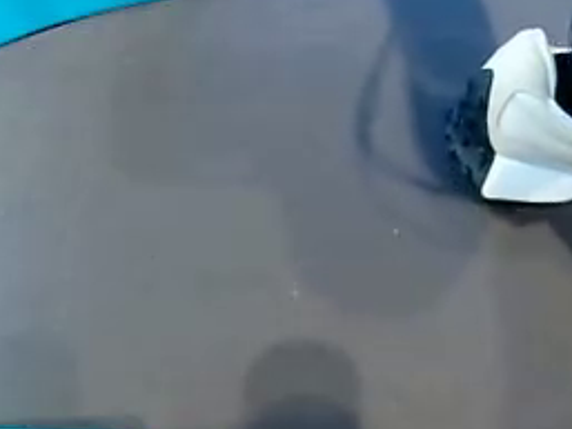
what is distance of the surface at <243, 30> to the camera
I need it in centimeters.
41.1 cm

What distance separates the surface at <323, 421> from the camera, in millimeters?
260 mm

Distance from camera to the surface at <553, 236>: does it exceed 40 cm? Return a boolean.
False

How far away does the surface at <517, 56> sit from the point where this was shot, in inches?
10.0 in

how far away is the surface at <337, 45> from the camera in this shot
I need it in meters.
0.397 m

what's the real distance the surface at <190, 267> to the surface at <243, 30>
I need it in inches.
9.0 in

